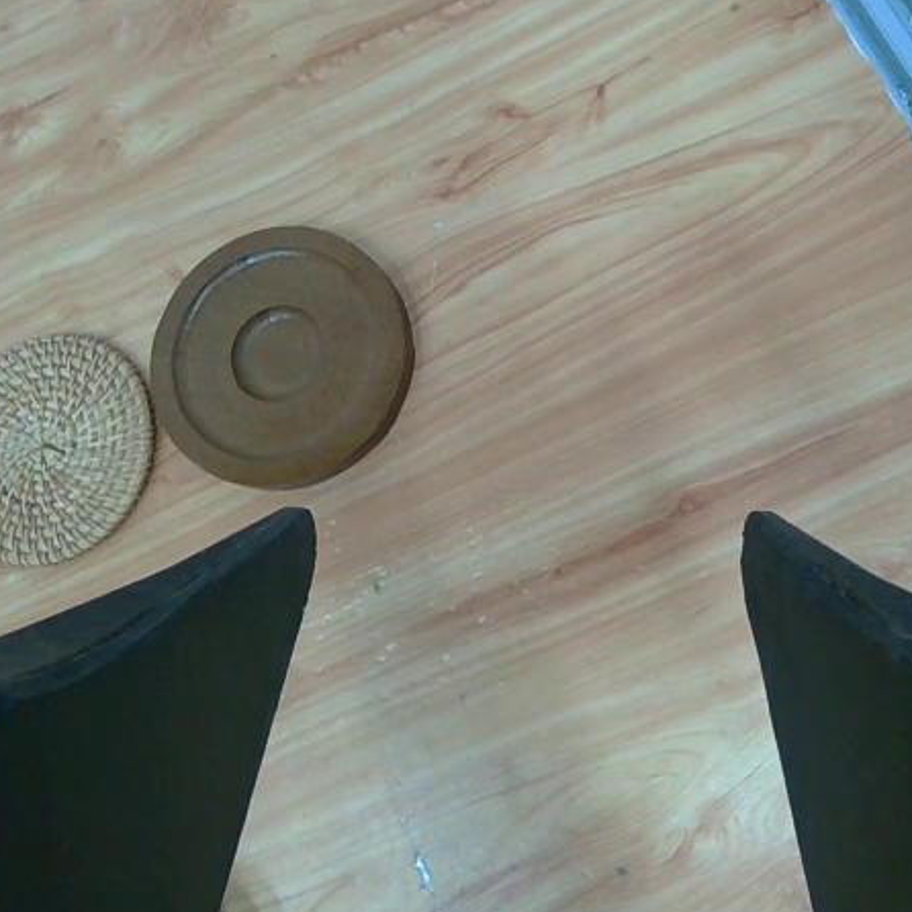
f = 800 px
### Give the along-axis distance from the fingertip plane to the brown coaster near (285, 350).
approx. 153mm

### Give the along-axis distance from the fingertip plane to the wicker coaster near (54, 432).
approx. 133mm

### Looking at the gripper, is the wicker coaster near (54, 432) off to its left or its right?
left

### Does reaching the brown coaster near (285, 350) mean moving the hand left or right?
left

